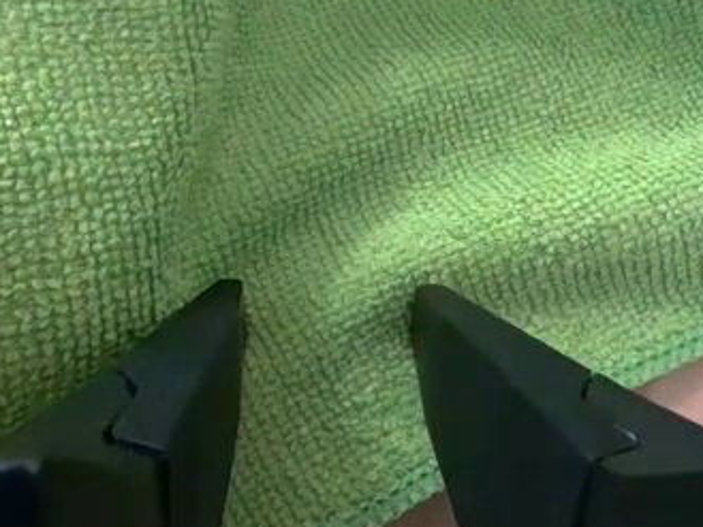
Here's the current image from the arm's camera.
Measured at the fingertips, my distance to the cloth at pixel [323, 310] is 7 mm.
